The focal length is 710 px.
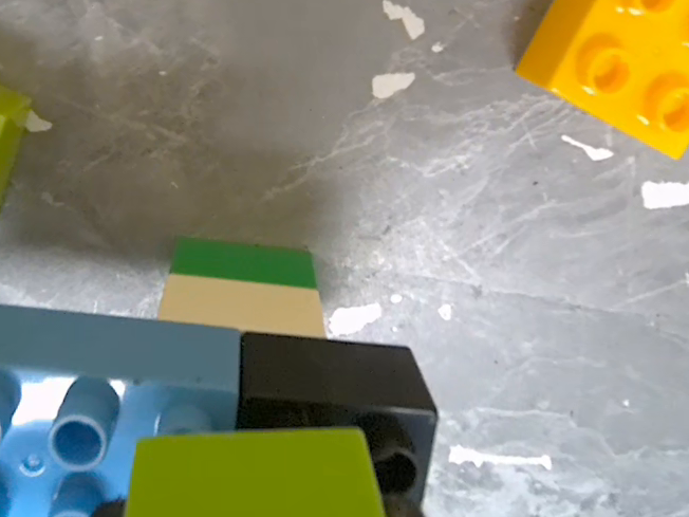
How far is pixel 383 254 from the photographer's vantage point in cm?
17.5

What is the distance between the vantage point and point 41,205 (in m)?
0.16

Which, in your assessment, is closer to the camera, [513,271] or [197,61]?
[197,61]

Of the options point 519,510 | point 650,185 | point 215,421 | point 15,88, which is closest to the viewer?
point 215,421

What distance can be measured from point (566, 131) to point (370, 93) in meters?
0.05

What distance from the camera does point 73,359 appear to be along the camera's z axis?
0.11 meters

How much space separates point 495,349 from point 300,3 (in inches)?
3.66

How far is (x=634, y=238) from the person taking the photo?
18.3 cm

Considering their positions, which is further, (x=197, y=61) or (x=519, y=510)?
(x=519, y=510)

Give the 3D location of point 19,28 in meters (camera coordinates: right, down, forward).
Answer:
(-0.072, -0.047, 0.144)

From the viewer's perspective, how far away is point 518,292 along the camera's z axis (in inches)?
7.25

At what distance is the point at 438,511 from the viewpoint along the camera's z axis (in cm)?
20.5

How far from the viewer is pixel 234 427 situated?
0.11 m

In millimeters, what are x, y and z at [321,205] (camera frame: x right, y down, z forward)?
(-6, -12, 169)

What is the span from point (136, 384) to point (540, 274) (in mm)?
109

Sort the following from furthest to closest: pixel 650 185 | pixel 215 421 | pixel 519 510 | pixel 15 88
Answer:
pixel 519 510 → pixel 650 185 → pixel 15 88 → pixel 215 421

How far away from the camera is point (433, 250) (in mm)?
177

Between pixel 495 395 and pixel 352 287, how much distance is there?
0.05m

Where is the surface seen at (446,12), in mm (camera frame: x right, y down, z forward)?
(22, -52, 158)

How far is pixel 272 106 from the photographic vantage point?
15.9 centimetres

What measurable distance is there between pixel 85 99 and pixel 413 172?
0.255 ft
